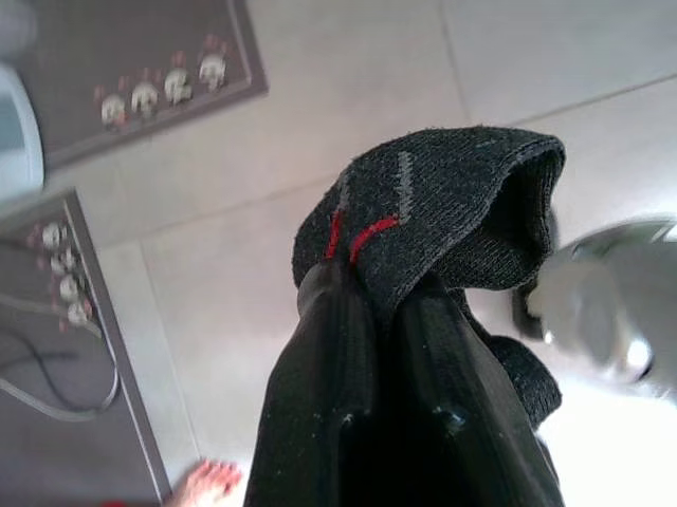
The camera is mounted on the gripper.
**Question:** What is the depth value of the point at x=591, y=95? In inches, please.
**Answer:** 22.7

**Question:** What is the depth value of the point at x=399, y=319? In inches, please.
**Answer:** 2.8

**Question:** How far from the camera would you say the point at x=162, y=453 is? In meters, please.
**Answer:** 0.789

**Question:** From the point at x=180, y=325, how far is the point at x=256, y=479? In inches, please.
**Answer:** 29.5

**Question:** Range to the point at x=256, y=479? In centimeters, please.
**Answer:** 5.5

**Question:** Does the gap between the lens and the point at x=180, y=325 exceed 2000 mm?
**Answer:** No.

